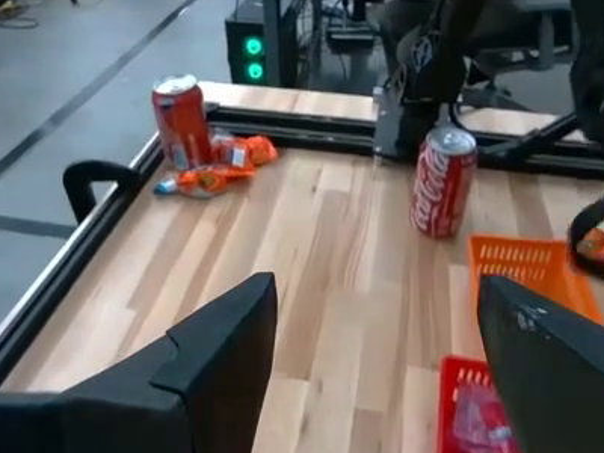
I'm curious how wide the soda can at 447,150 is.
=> around 0.063 m
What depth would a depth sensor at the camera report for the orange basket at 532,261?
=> around 0.538 m
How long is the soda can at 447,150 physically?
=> around 0.132 m
